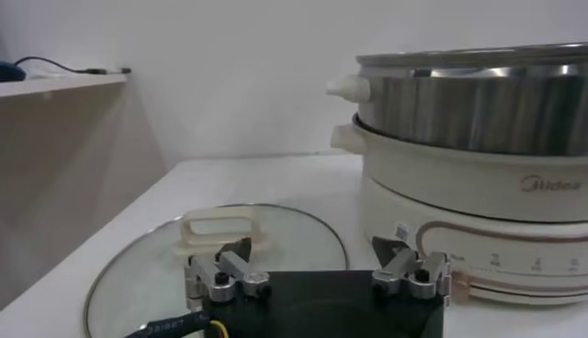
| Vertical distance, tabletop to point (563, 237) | 3 in |
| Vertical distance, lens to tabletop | 9 in |
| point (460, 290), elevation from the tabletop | 1 in |
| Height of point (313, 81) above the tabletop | 7 in |
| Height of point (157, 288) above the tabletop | 0 in |
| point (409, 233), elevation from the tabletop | 2 in |
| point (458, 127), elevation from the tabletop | 7 in |
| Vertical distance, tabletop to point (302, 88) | 6 in |
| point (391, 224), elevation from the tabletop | 2 in |
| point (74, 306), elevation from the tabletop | 0 in |
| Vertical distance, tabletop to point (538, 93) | 8 in |
